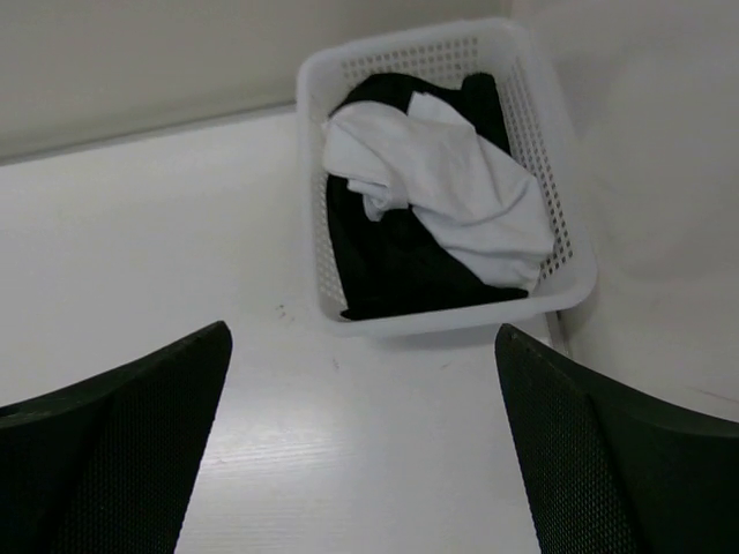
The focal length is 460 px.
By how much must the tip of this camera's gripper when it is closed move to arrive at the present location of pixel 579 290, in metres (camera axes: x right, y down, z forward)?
(0.178, -0.005, 0.242)

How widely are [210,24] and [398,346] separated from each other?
431mm

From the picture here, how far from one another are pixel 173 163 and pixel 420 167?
0.37 m

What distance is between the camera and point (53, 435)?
0.226 ft

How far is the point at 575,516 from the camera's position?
0.09 m

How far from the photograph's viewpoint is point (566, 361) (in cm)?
10.8

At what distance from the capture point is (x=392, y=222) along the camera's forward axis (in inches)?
19.43

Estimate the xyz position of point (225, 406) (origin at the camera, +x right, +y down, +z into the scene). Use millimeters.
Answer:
(-172, 149, 504)

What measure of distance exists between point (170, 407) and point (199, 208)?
54.2 centimetres

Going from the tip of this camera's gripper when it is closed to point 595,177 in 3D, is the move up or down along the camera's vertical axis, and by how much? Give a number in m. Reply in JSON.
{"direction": "up", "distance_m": 0.107}

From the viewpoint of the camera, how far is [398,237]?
487 millimetres

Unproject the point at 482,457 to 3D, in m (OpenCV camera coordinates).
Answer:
(0.102, 0.184, 0.451)

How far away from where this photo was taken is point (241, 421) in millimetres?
496

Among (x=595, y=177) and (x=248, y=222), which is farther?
(x=248, y=222)

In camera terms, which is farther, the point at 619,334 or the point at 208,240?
the point at 208,240

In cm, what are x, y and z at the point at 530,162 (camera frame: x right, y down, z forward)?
(16.2, -12.0, 48.7)

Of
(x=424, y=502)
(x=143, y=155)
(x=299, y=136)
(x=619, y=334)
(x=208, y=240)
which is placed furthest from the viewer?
(x=143, y=155)

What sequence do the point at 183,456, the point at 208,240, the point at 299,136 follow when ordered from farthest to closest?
1. the point at 208,240
2. the point at 299,136
3. the point at 183,456

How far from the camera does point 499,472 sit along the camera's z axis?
17.47 inches

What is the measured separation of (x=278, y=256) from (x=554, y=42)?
1.271 ft

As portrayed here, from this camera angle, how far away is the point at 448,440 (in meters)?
0.46

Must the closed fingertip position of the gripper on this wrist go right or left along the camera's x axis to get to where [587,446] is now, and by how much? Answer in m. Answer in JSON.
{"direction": "right", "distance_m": 0.044}

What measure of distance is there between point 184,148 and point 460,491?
1.856 feet

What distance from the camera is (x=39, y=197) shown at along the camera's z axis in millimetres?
647

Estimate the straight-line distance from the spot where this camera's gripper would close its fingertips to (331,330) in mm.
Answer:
268

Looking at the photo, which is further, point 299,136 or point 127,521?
point 299,136

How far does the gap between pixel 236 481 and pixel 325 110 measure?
0.43m
